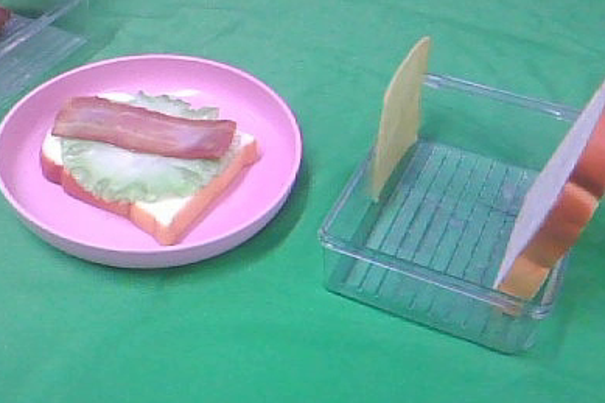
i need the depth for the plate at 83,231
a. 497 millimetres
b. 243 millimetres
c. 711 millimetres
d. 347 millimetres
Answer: a
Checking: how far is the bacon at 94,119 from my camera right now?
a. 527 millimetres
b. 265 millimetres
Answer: a
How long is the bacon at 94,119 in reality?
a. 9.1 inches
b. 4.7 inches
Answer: b
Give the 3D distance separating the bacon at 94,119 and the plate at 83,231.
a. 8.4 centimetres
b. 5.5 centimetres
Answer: a
